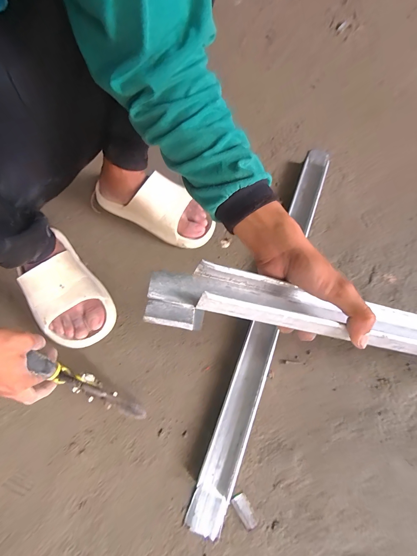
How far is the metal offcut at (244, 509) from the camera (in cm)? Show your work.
Endpoints: (235, 495), (254, 528)
Physical size: about 5.2 cm
Size in pixels = sqrt((254 - 235)^2 + (528 - 495)^2) = 38 px
Focal length: about 260 px
Distance = focal length * physical size / size in pixels = 260 * 5.2 / 38 = 35.6 cm
